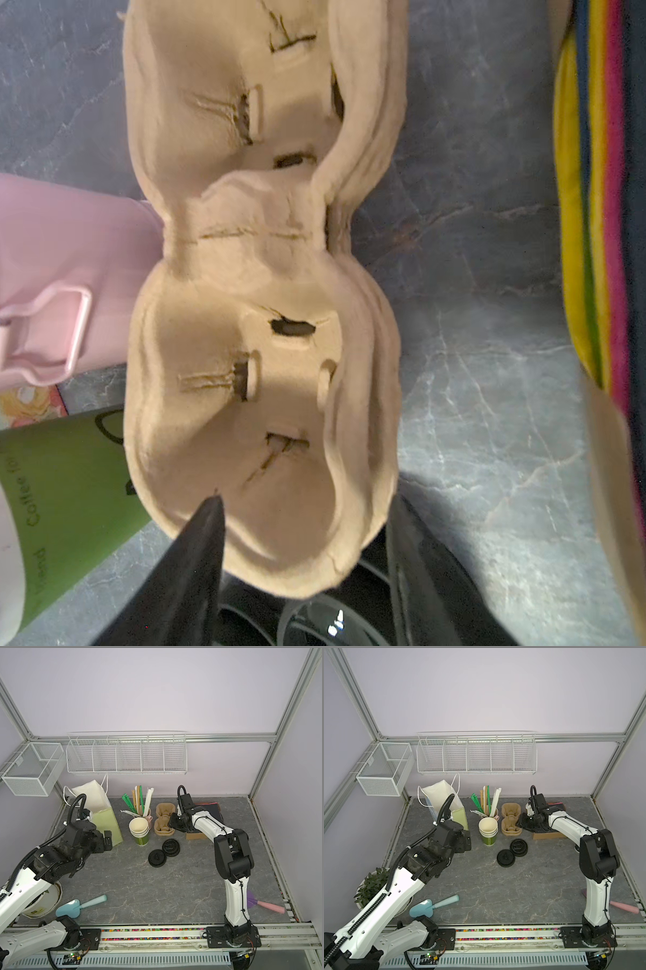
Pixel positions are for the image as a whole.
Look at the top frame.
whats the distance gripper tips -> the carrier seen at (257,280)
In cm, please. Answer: 6.7
